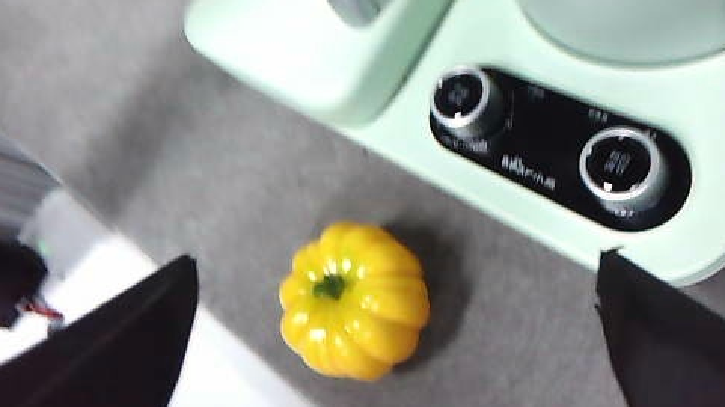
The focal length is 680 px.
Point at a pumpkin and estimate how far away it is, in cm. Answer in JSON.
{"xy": [354, 300], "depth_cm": 35.0}
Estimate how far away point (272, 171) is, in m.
0.480
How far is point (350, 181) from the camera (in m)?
0.444
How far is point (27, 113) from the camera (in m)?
0.656
